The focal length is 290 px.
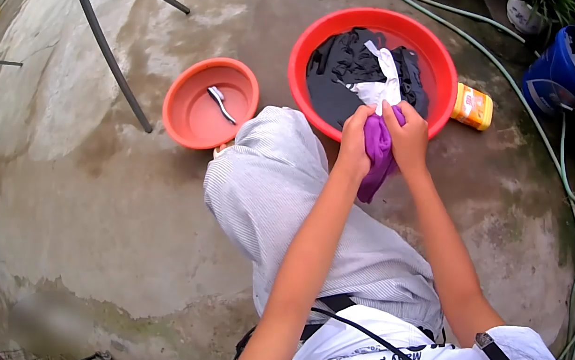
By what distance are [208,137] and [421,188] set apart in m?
0.768

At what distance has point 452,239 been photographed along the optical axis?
349 millimetres

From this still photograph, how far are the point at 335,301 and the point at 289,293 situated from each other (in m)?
0.105

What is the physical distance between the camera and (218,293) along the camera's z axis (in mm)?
938

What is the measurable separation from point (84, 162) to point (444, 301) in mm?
1466

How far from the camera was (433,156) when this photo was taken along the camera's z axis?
0.946 metres

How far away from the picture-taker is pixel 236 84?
3.430 feet

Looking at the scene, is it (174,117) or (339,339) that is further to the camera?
(174,117)

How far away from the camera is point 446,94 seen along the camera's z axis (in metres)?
0.826

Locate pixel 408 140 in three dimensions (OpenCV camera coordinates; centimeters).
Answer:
(17.1, -5.3, 37.8)

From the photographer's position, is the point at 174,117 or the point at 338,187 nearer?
the point at 338,187

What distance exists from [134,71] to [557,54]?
1.900m

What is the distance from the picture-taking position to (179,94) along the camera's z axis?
1.018 meters

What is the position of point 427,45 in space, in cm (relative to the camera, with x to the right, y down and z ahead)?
(50.7, -47.4, 86.5)

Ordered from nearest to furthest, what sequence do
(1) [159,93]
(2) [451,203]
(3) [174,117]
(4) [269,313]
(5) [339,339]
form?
(4) [269,313]
(5) [339,339]
(2) [451,203]
(3) [174,117]
(1) [159,93]

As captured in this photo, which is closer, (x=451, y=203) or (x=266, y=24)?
(x=451, y=203)

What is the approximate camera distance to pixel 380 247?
1.453ft

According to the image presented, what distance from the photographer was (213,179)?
1.340ft

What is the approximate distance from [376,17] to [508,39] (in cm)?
73.5

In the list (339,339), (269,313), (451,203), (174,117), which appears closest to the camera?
(269,313)

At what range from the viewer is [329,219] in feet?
1.303

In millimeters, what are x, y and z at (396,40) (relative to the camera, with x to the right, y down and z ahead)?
(425, -534, 967)

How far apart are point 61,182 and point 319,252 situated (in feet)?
4.759
